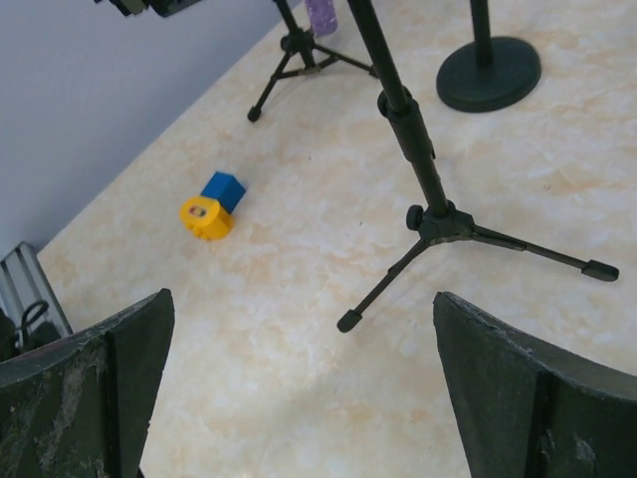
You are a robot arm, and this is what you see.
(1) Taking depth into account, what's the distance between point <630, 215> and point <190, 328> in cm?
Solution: 42.3 centimeters
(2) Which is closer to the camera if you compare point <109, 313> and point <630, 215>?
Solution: point <630, 215>
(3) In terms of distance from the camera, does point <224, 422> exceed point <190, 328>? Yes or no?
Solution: no
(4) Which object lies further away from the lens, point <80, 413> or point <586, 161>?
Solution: point <586, 161>
